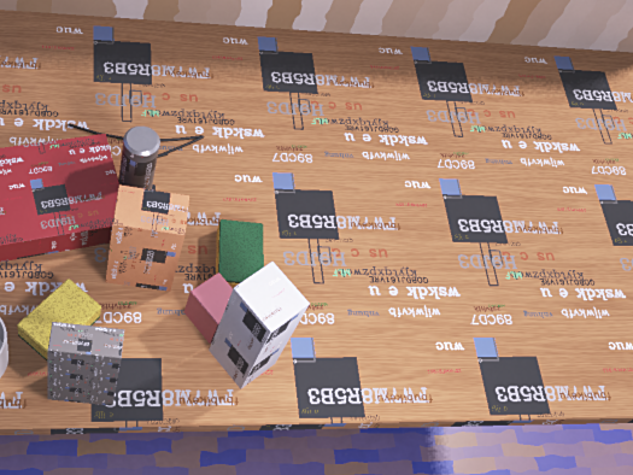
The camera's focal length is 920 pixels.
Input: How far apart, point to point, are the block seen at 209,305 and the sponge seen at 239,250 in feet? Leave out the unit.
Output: 0.4
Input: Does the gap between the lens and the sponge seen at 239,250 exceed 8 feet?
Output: No.
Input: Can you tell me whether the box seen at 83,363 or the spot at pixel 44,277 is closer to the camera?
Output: box seen at 83,363
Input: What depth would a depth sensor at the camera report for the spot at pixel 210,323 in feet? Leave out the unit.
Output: 4.2
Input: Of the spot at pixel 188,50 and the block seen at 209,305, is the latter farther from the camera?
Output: No.
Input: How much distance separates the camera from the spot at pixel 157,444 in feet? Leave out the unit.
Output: 6.7
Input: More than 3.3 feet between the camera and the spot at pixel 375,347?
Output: Yes.
